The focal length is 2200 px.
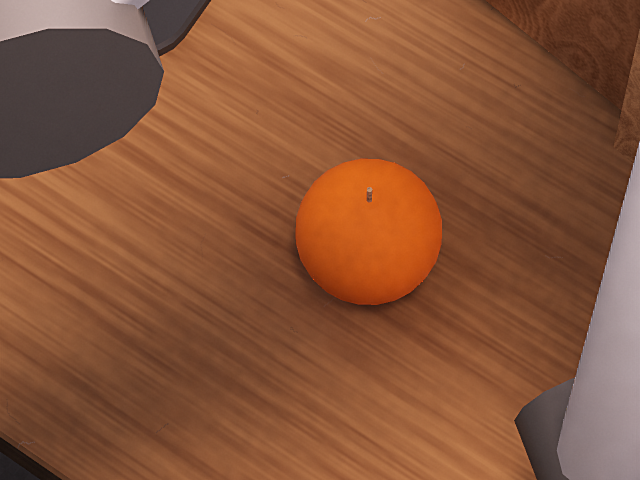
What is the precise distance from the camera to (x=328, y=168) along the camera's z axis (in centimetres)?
107.8

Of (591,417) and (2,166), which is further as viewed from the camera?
(591,417)

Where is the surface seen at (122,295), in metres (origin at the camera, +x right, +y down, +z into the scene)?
(-0.094, 0.026, 1.048)

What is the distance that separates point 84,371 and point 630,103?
0.938 feet

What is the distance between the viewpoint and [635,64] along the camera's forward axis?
1.01m

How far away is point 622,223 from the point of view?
65.5cm

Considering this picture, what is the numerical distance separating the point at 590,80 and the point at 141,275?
9.47 inches

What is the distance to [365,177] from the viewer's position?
3.299ft

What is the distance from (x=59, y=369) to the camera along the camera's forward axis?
3.384 feet

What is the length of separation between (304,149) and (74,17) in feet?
2.18

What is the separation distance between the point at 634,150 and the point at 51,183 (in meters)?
0.28

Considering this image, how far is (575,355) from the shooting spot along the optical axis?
1032 mm

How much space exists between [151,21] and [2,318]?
17.2 centimetres

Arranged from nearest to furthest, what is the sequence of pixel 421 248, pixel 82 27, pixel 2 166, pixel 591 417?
1. pixel 82 27
2. pixel 2 166
3. pixel 591 417
4. pixel 421 248

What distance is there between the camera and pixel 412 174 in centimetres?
102.0

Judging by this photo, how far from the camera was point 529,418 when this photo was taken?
83.5cm

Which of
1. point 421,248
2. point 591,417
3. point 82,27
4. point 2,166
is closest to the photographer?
point 82,27

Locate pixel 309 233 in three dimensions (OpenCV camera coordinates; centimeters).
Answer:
(-0.5, -0.3, 100.7)

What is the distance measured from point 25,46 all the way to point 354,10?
2.329ft

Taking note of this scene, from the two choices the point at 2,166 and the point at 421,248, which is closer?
the point at 2,166

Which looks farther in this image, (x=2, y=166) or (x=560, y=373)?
(x=560, y=373)

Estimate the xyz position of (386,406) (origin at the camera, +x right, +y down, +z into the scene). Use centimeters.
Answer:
(3.1, 7.7, 102.1)

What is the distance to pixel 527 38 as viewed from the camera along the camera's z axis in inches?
43.70
